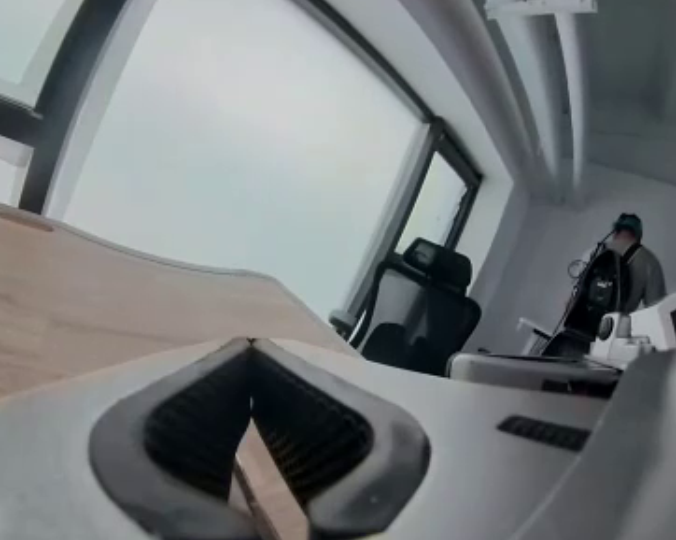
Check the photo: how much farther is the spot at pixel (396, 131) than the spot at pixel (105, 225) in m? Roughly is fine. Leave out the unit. 0.76
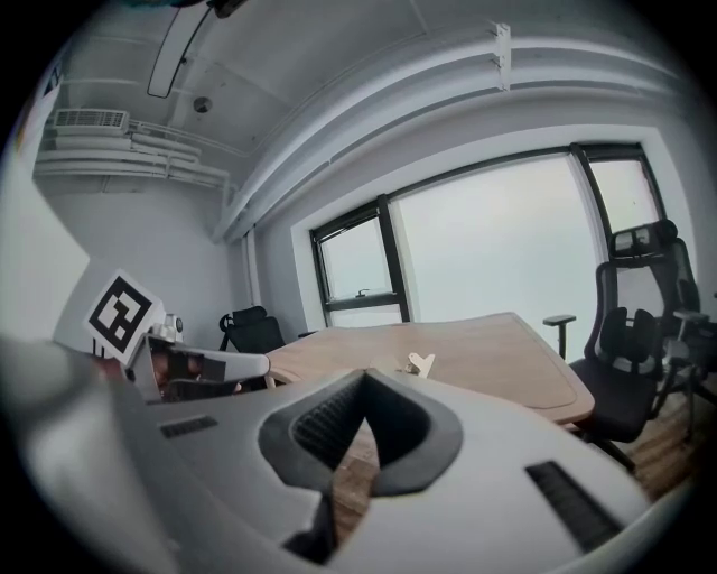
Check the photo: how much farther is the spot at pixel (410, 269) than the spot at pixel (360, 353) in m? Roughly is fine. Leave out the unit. 0.67
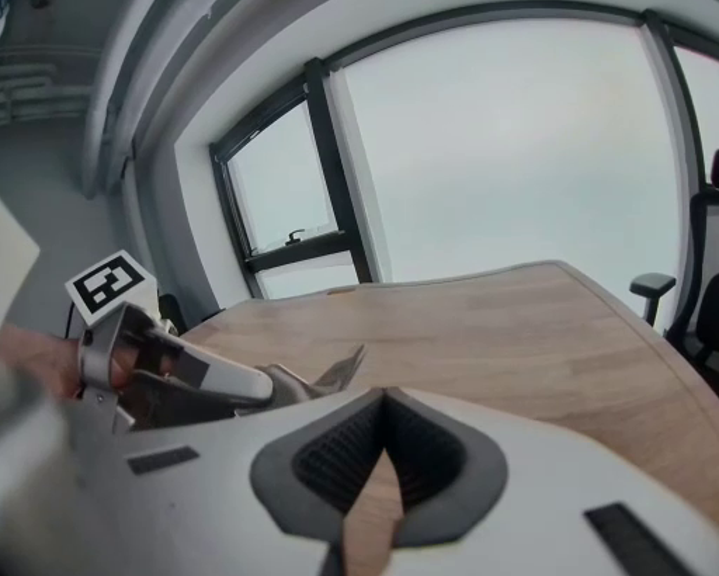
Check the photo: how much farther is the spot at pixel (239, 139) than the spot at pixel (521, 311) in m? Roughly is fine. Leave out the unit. 0.77
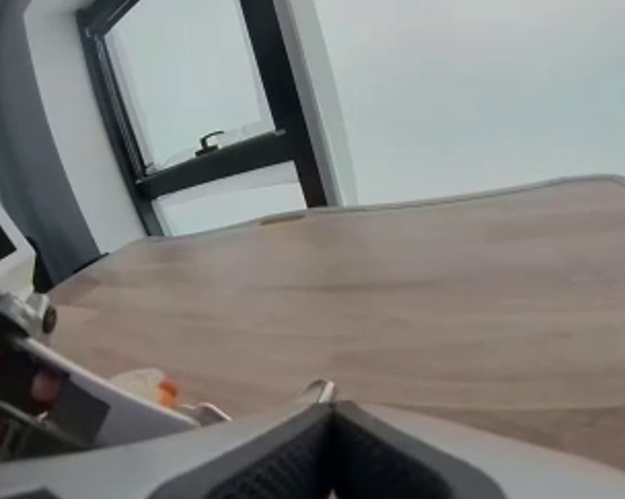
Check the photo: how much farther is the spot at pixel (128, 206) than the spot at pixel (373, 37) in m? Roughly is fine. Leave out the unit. 0.54
